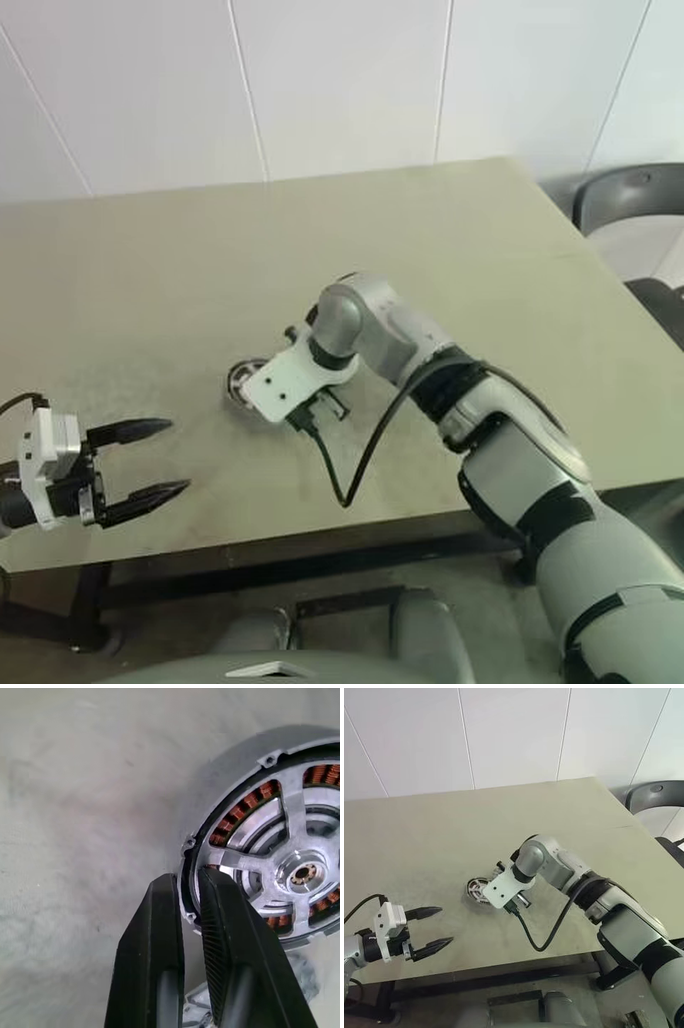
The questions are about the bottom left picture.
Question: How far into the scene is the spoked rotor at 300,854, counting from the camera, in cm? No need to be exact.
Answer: 10 cm.

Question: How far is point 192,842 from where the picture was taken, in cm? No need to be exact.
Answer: 10 cm.

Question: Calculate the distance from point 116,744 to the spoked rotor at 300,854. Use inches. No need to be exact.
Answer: 3 in.

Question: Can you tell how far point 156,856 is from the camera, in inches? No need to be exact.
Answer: 5 in.

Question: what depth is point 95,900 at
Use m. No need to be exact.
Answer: 0.13 m.

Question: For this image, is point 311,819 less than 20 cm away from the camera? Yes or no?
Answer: Yes.

